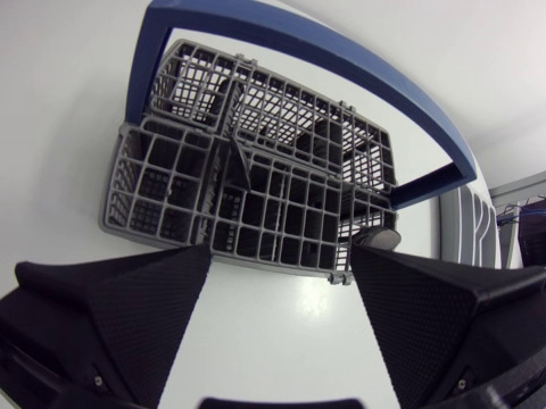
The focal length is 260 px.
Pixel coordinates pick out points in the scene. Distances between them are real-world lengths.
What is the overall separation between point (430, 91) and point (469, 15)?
1.082 feet

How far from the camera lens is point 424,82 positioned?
0.67m

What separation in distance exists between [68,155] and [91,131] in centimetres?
4.9

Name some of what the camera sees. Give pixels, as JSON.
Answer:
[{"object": "basket", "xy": [258, 183]}]

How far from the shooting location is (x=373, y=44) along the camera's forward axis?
2.010 ft

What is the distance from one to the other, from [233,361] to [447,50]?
878 mm

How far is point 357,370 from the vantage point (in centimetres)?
22.5

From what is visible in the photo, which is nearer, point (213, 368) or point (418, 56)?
point (213, 368)

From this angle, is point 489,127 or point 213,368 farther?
point 489,127

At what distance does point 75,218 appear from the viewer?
0.880 feet

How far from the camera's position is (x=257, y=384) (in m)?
0.21

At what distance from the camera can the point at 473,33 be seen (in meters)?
0.42

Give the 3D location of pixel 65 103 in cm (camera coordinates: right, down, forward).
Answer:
(-31.9, -14.4, 27.5)

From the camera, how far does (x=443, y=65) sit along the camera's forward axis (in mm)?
591

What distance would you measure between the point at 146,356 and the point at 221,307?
278mm

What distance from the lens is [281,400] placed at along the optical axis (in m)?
0.20

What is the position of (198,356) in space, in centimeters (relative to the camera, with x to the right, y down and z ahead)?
(-8.3, 16.9, 24.2)

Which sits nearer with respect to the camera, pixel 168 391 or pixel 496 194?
pixel 168 391
